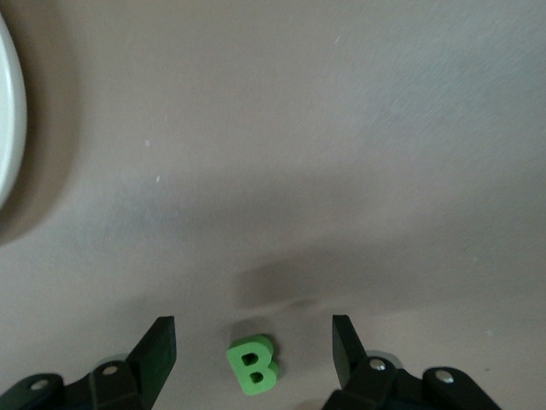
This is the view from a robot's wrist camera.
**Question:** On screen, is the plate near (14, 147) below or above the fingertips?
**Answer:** Above

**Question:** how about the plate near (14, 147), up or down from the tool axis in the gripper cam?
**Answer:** Up

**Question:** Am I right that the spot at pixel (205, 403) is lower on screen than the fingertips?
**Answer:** Yes

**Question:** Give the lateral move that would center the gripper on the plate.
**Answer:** Left by 12.0 cm

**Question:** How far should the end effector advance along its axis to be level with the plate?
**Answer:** 1.1 cm

